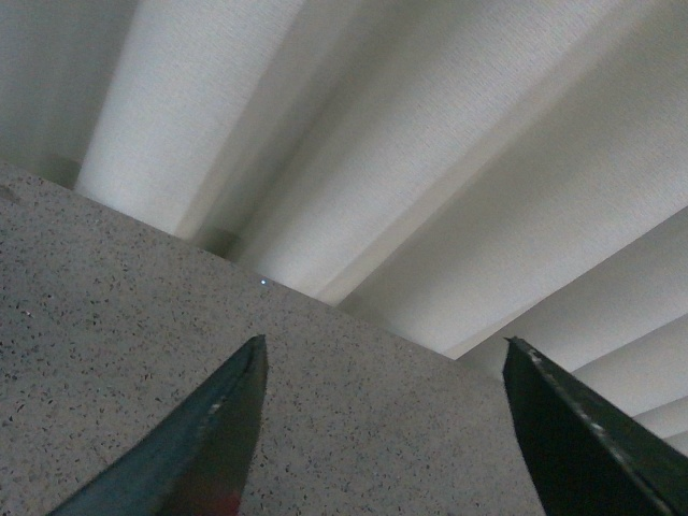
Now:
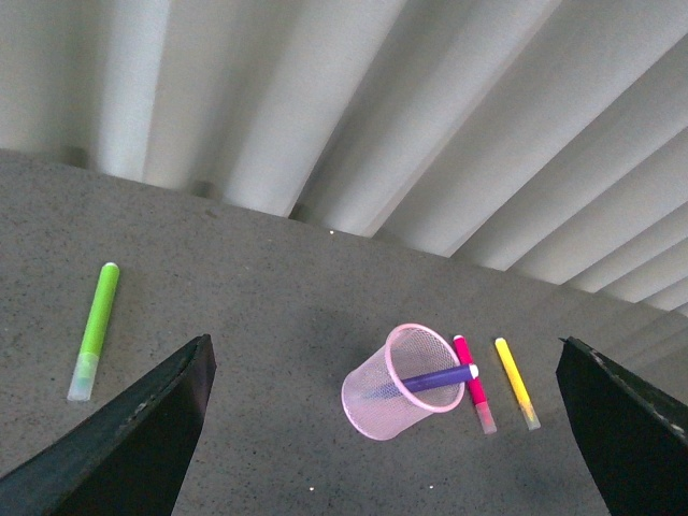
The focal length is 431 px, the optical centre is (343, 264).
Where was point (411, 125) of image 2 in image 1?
[436, 85]
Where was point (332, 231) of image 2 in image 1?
[265, 281]
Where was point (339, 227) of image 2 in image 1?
[278, 277]
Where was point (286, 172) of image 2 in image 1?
[178, 138]
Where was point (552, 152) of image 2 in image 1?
[680, 196]
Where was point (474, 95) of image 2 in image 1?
[577, 32]
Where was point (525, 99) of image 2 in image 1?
[647, 89]
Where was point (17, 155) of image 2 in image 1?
out of view
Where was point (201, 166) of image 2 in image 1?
[15, 98]
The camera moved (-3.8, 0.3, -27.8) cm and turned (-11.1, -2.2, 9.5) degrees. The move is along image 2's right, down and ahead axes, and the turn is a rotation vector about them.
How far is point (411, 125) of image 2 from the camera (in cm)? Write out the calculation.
Same point in image 1: (436, 85)
Lens distortion: small
With the camera's turn undone = (436, 85) rotated by (11.1, 2.2, -9.5) degrees = (423, -41)
Parallax in y = -41 − 125 = -166 px
Pixels from centre = -41 − 264 = -305 px
Depth = (focal length × move down − pixels from centre × move ahead) / parallax = (431 × 0.3 − (-305) × (-27.8)) / (-166) = (129.3 − 8479) / (-166) = -8349.7 / (-166) = 50.3 cm
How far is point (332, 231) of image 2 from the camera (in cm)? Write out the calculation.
Same point in image 1: (265, 281)
Lens distortion: small
With the camera's turn undone = (265, 281) rotated by (11.1, 2.2, -9.5) degrees = (278, 209)
Parallax in x = 278 − 332 = -54 px
Pixels from centre = 278 − 343 = -65 px
Depth = (focal length × move right − pixels from centre × move ahead) / parallax = (431 × (-3.8) − (-65) × (-27.8)) / (-54) = (-1637.8 − 1807) / (-54) = -3444.8 / (-54) = 63.8 cm
